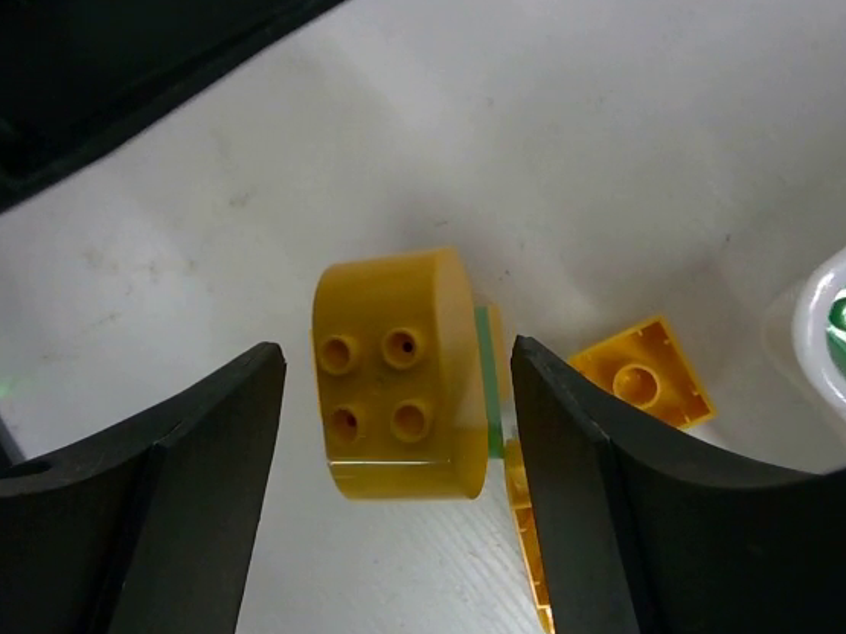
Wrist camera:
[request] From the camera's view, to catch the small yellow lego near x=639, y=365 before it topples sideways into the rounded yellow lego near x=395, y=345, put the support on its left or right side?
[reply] Left.
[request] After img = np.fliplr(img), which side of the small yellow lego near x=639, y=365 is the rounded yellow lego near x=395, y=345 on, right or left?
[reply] Right.
